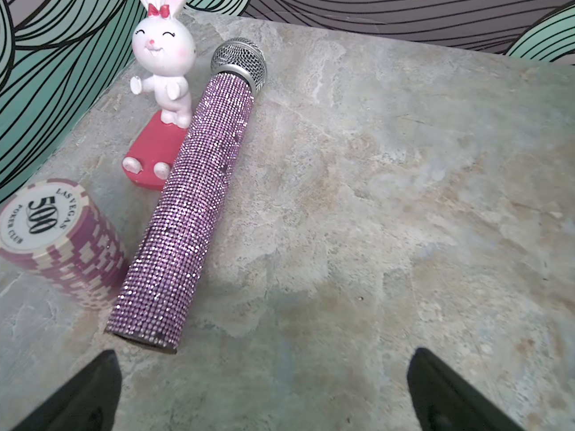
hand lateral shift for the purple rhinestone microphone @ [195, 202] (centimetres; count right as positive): -4.2
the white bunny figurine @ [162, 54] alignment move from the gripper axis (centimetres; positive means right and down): -7.4, -7.1
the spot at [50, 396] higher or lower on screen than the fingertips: lower
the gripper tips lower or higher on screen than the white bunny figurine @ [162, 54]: lower
